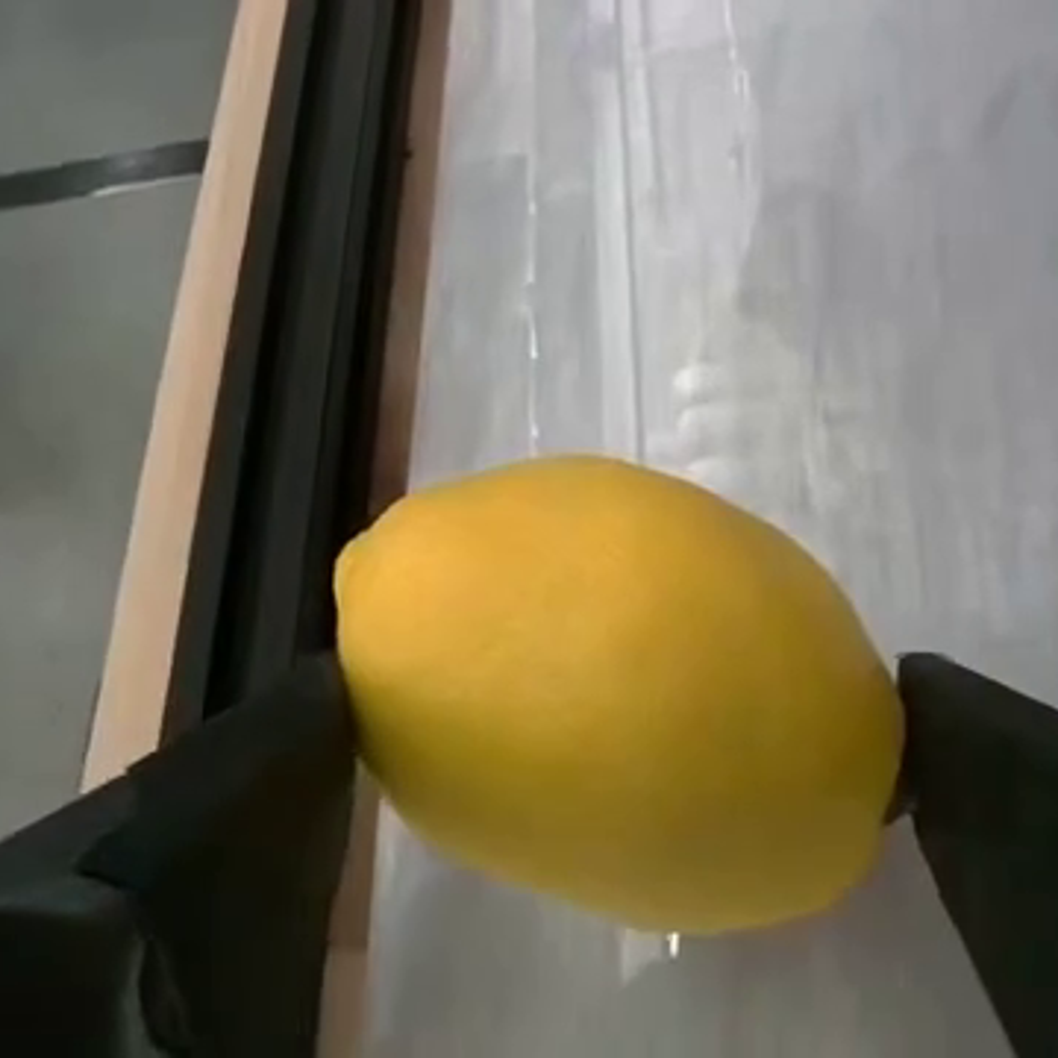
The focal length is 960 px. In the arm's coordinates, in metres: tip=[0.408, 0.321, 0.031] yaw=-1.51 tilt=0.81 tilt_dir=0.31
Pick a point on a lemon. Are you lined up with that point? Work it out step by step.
Lemon: at (615, 692)
Spot straight below the gripper: (629, 704)
Error right in the picture ≈ 0.002 m
Error up in the picture ≈ -0.003 m
Picture right, in the arm's axes = (cos(yaw), sin(yaw)) = (cos(-1.51), sin(-1.51)) = (0.061, -0.998)
Picture up, in the arm's axes = (-sin(yaw), cos(yaw)) = (0.998, 0.061)
Move = error right · picture right + error up · picture up = 0.002 · (0.061, -0.998) + (-0.003) · (0.998, 0.061) = (-0.003, -0.002) m
New position = tip + move = (0.408, 0.321) + (-0.003, -0.002) = (0.405, 0.319) m
Distance to move = √((-0.003)² + (-0.002)²) = 0.004 m
Lined up (within 0.02 m)? 0.004 < 0.02, so yes
